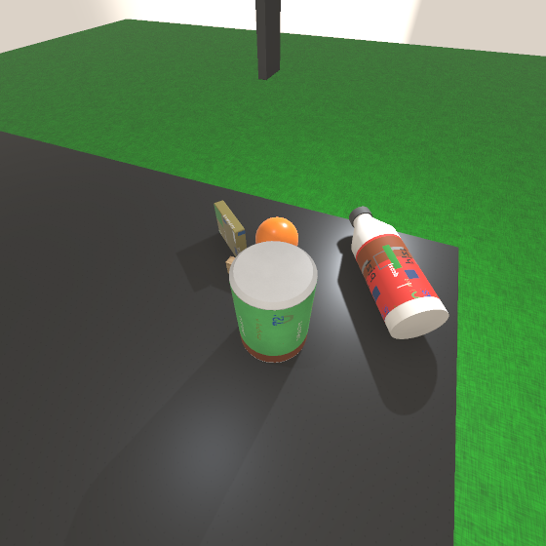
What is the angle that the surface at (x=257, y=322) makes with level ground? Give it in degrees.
Around 90 degrees.
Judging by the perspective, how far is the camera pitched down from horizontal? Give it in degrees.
Around 50 degrees.
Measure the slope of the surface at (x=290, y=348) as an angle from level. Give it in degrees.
Around 90 degrees.
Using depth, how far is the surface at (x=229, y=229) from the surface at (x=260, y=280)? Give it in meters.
Around 0.155 m.
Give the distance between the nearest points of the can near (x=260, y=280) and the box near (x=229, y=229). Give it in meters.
Around 0.079 m.
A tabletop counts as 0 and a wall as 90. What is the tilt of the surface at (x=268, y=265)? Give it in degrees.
Around 0 degrees.
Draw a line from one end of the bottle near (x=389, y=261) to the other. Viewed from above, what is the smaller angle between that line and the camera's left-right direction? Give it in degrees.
Around 81 degrees.
